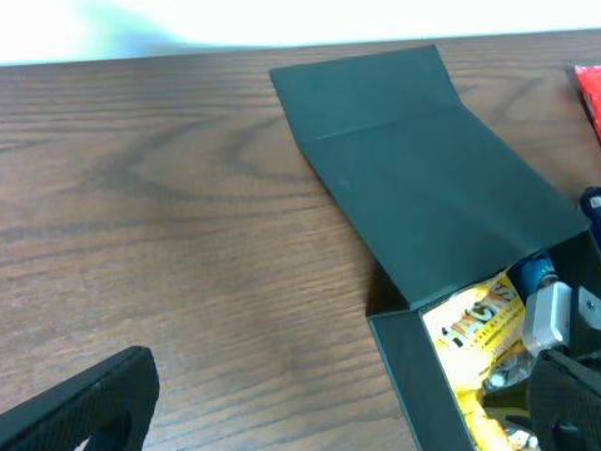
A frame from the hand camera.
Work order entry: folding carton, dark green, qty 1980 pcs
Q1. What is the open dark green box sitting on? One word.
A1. Table

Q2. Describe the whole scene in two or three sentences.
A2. A dark green box with its flap folded open is at the right of a brown wood-grain surface, holding a yellow packet and other mixed items. Part of something red shows at the right edge, and the top of the frame is bright white. Two black gripper fingers come in from the bottom corners, the right one over the box.

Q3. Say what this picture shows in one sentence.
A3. An open dark green box filled with assorted small items sits on a brown wood-grain table, with black gripper fingers at the bottom edge of the view.

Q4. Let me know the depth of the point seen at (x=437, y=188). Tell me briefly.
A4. Depth: 34.4 centimeters.

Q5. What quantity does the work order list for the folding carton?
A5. 1980 pcs

